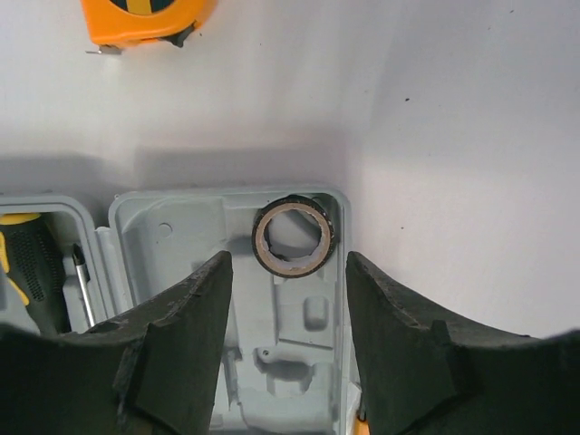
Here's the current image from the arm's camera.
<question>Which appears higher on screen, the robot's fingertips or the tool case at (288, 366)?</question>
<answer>the robot's fingertips</answer>
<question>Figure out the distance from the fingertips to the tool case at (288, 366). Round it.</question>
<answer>11 centimeters</answer>
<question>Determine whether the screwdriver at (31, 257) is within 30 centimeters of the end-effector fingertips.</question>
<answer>yes</answer>
